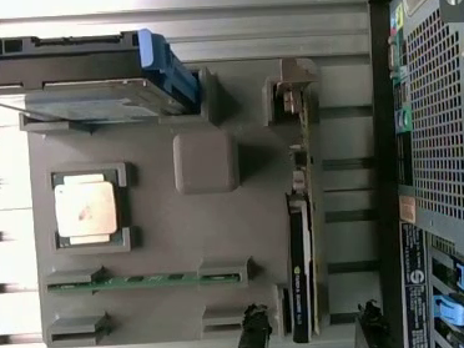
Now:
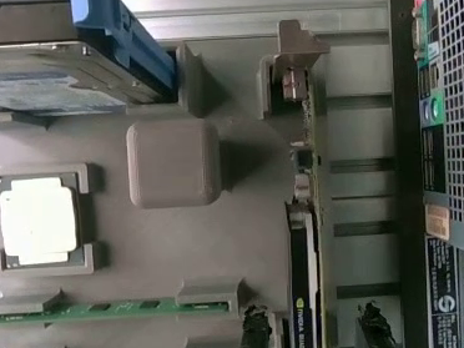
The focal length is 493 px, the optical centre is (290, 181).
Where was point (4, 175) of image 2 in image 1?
[57, 171]
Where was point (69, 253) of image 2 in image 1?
[110, 235]
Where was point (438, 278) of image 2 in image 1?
[410, 256]
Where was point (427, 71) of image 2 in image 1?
[399, 88]
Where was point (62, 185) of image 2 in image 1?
[105, 180]
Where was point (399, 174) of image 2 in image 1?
[379, 171]
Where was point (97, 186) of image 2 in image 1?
[133, 181]
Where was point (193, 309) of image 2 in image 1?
[211, 280]
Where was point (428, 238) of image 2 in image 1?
[402, 223]
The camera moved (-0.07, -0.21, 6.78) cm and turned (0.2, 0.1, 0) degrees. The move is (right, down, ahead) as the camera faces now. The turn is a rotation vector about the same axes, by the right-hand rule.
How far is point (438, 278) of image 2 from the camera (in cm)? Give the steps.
Same point in image 1: (410, 256)
Lens distortion: small
Corrected for the turn = (410, 256) rotated by (-0.2, -0.1, 0) degrees = (409, 258)
Shift in x = 409 - 438 = -29 px
Pixels from centre = 409 - 290 = 119 px
Depth = (focal length * move right - pixels from centre * move ahead) / shift = (493 * (-0.07) - 119 * 6.78) / (-29) = (-34.51 - 806.82) / (-29) = -841.33 / (-29) = 29.0 cm
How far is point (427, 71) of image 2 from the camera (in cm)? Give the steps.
Same point in image 1: (399, 88)
Lens distortion: small
Corrected for the turn = (399, 88) rotated by (-0.2, -0.1, 0) degrees = (398, 90)
Shift in x = 398 - 427 = -29 px
Pixels from centre = 398 - 290 = 108 px
Depth = (focal length * move right - pixels from centre * move ahead) / shift = (493 * (-0.07) - 108 * 6.78) / (-29) = (-34.51 - 732.24) / (-29) = -766.75 / (-29) = 26.4 cm
